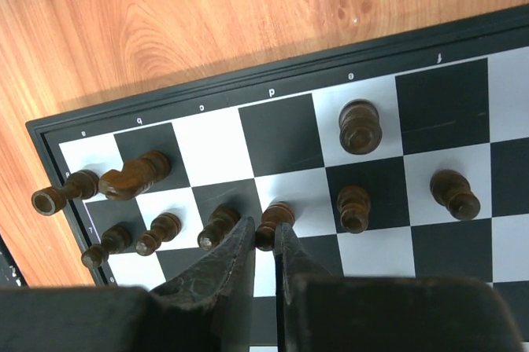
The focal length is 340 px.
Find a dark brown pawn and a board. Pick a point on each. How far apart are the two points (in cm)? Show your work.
Dark brown pawn: pixel (455, 196), depth ~ 13.1 cm
Board: pixel (475, 82), depth ~ 13.6 cm
Gap in the image plane ~ 4.8 cm
Depth gap = 13.6 - 13.1 = 0.5 cm
Straight-line distance = sqrt(gap in the image plane**2 + depth gap**2) = sqrt(4.8**2 + 0.5**2) = 4.8 cm
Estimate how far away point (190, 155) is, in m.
0.17
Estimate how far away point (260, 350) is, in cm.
20.9
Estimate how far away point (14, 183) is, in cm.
22.9
